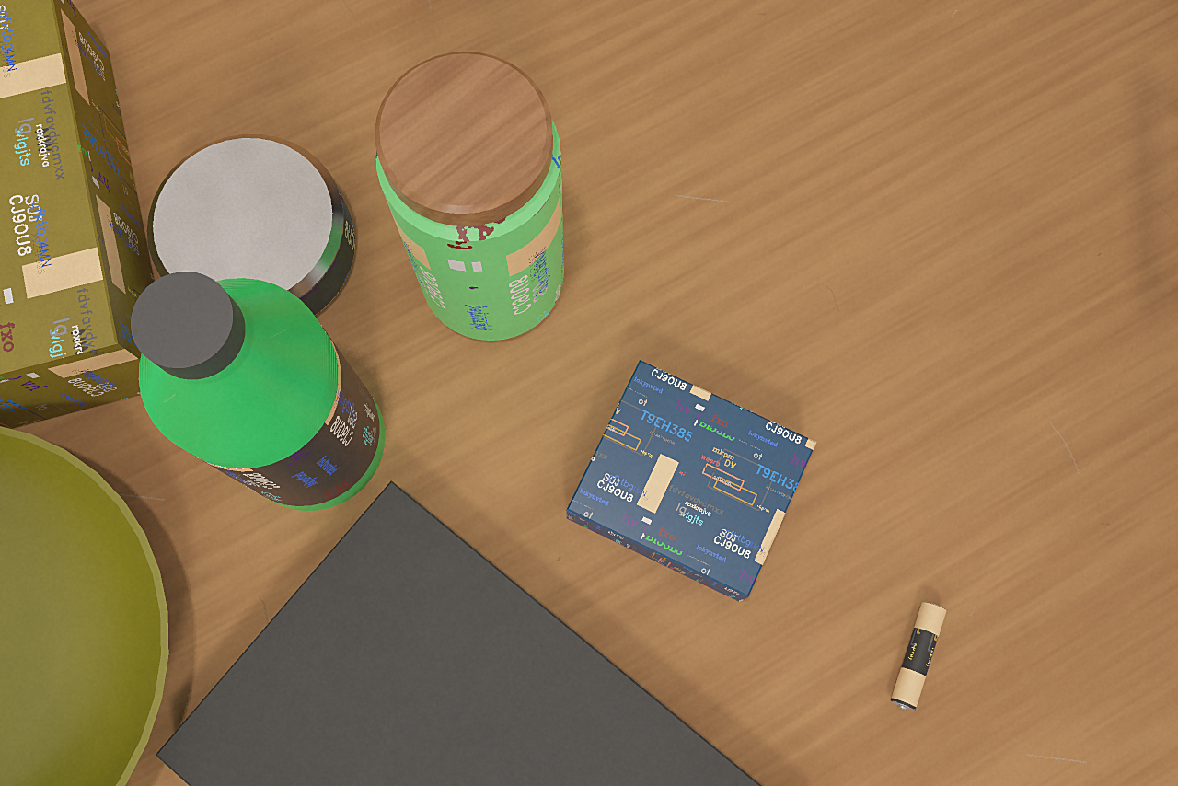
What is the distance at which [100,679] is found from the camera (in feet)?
1.53

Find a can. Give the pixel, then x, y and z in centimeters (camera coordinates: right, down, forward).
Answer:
(254, 218), at (-14.4, -7.5, 48.7)

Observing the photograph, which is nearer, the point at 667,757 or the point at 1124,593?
the point at 667,757

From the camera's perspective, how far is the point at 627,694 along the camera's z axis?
45.0cm

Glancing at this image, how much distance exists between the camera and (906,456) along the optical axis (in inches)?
19.70

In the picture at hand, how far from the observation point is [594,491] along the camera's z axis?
0.47m

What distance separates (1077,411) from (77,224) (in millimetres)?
434

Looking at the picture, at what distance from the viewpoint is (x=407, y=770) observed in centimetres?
44.2

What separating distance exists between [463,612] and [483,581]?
0.049 feet

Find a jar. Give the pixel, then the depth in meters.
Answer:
(475, 190), 0.374 meters

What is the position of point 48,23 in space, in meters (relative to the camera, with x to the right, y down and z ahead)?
(-0.227, -0.155, 0.473)

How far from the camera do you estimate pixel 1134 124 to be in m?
0.54

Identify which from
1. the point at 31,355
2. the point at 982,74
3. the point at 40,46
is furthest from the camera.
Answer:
the point at 982,74

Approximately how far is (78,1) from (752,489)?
0.40m

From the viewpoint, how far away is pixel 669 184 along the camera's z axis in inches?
20.91

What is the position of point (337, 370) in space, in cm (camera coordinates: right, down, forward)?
(-8.9, -0.8, 39.9)

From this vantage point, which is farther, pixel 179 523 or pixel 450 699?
pixel 179 523

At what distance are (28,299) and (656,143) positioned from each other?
0.28 meters

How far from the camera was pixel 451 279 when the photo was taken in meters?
0.43
